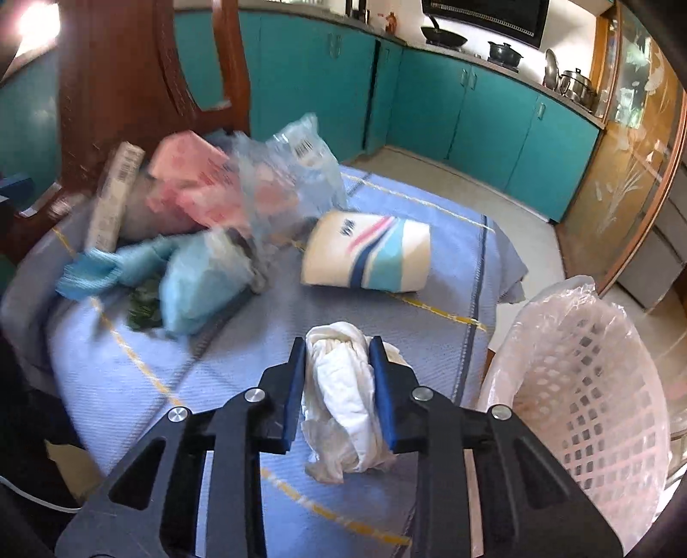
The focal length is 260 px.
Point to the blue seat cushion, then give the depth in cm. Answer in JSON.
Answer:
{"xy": [215, 378], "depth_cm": 14.2}

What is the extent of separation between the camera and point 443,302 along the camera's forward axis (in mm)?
195

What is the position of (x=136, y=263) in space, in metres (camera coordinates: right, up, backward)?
(-0.164, 0.012, -0.166)

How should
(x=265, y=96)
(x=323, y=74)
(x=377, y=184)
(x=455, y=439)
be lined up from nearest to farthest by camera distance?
1. (x=455, y=439)
2. (x=377, y=184)
3. (x=265, y=96)
4. (x=323, y=74)

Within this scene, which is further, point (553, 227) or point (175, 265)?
point (553, 227)

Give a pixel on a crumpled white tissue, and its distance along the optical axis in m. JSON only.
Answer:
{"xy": [344, 399], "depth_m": 0.092}

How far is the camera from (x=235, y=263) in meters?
0.15

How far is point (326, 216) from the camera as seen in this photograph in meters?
0.21

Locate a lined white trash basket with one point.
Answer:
(593, 386)

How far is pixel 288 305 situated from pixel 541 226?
1674mm

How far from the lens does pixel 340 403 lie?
92mm

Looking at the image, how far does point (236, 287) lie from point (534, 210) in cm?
177.8

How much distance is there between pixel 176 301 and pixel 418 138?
5.625 feet

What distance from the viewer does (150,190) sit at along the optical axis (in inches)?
7.50

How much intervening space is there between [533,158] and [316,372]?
1.70m

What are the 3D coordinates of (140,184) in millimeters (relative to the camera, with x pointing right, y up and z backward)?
(-202, 95, -198)

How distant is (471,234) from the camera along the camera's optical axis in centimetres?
26.6

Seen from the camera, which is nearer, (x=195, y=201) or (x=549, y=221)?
(x=195, y=201)

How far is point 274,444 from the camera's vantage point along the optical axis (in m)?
0.06

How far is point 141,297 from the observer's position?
0.16 m
